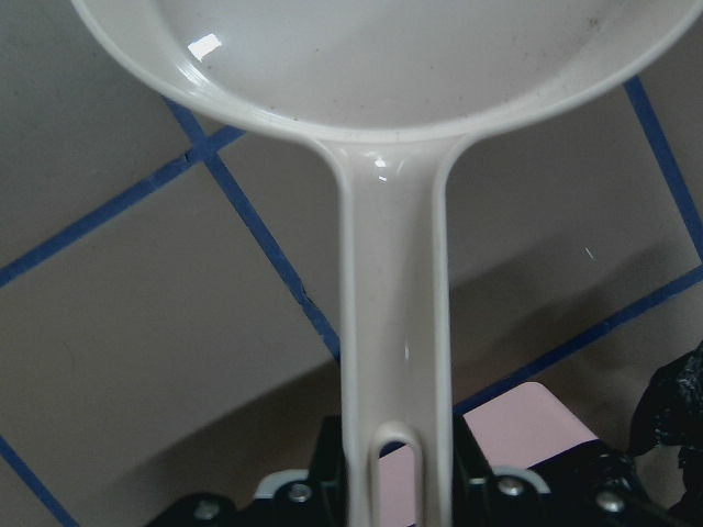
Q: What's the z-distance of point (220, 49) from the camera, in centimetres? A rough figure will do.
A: ~20 cm
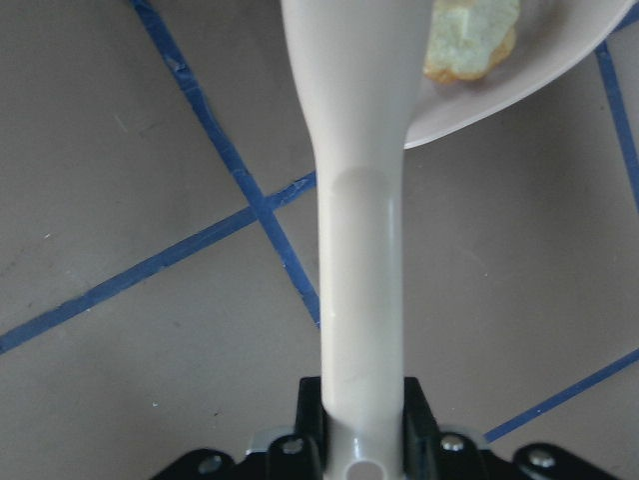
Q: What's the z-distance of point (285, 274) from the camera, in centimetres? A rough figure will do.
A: ~29 cm
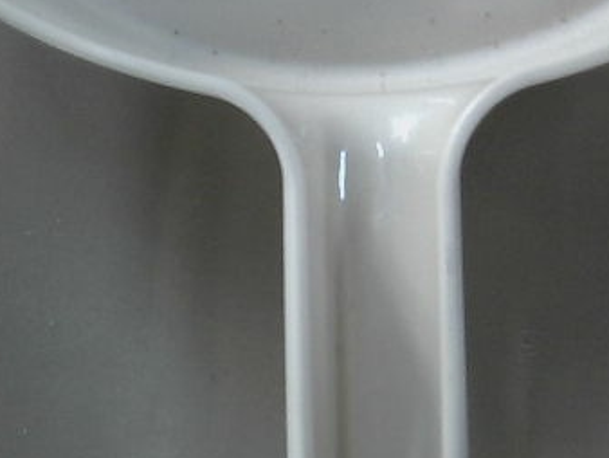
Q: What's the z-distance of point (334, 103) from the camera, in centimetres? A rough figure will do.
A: ~16 cm
